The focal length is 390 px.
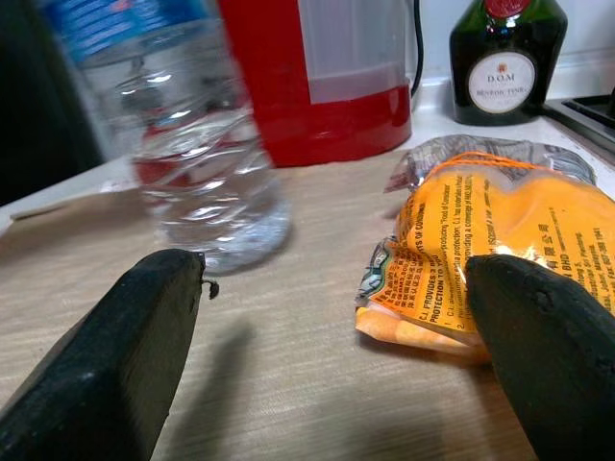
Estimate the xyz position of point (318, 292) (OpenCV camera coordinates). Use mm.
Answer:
(5, 28, 169)

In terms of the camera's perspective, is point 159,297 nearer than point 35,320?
Yes

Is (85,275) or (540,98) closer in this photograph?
(85,275)

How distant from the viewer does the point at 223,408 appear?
0.402 ft

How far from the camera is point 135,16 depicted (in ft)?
0.401

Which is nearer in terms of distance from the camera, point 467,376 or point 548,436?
point 548,436

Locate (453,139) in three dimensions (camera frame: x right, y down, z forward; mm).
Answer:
(66, -40, 176)

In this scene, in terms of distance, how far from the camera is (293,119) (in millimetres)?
320

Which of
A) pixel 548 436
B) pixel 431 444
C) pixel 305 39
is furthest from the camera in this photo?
pixel 305 39

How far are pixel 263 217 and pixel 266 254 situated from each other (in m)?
0.030

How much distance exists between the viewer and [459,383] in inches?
4.62

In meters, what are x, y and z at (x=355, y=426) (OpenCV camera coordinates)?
(0.014, 0.056, 0.110)

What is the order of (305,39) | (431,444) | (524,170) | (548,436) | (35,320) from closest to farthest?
(548,436) → (431,444) → (524,170) → (35,320) → (305,39)

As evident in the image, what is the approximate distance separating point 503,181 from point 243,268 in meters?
0.117

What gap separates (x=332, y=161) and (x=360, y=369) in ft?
0.743

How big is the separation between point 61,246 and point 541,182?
0.896ft

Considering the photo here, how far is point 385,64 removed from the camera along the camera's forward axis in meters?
0.312

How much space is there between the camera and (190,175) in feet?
0.496

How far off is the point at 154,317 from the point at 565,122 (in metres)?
0.411

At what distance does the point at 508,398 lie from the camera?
0.083 m

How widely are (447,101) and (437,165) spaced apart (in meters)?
0.360

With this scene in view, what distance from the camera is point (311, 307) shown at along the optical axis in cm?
16.0

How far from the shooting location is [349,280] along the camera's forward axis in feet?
0.566
